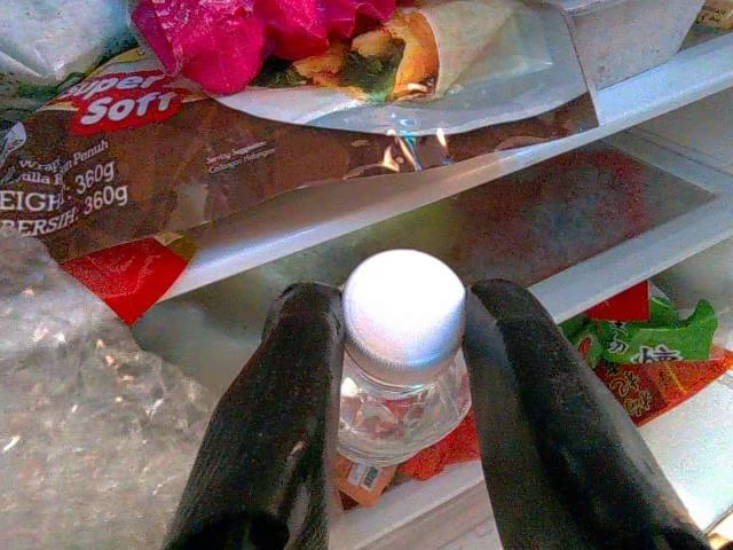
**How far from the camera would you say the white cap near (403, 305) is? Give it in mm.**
95

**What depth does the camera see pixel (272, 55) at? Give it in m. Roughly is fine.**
0.15

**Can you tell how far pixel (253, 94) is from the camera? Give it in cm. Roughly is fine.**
15

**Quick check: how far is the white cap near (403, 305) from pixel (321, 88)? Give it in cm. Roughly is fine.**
9

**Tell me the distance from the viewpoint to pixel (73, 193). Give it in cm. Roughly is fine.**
14

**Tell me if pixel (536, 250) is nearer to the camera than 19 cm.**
no

